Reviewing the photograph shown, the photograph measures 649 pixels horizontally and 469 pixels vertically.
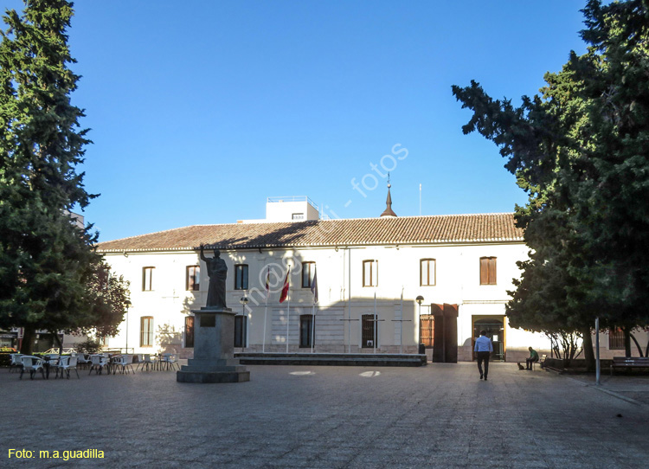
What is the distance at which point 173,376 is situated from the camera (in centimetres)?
2005

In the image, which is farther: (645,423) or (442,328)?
(442,328)

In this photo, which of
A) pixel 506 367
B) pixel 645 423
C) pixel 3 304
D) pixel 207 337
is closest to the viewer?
pixel 645 423

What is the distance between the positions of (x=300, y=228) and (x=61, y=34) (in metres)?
19.7

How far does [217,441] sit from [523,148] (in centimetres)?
615

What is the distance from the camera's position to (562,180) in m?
9.79

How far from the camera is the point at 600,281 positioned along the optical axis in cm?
907

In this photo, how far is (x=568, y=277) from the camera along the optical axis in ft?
69.5

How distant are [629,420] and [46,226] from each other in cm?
2029

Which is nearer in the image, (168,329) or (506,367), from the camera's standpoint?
(506,367)

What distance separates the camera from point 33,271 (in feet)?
73.4

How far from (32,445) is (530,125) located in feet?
25.8

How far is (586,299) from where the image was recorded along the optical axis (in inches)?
685

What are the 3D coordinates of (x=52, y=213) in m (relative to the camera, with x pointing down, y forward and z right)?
(-0.82, 23.80, -10.56)

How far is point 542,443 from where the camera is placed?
7168 millimetres

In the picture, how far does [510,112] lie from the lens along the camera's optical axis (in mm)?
9266

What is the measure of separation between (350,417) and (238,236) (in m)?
32.6

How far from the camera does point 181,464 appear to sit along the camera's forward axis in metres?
5.82

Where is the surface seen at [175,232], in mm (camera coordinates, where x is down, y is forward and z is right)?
(-157, 44438, -10814)

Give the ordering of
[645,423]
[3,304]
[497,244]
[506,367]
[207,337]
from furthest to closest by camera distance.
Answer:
[497,244] > [506,367] > [3,304] > [207,337] > [645,423]

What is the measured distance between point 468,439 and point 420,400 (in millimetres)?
4871

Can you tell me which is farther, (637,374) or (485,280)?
(485,280)

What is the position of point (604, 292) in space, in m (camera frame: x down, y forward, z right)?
(0.89, 9.34, 4.26)
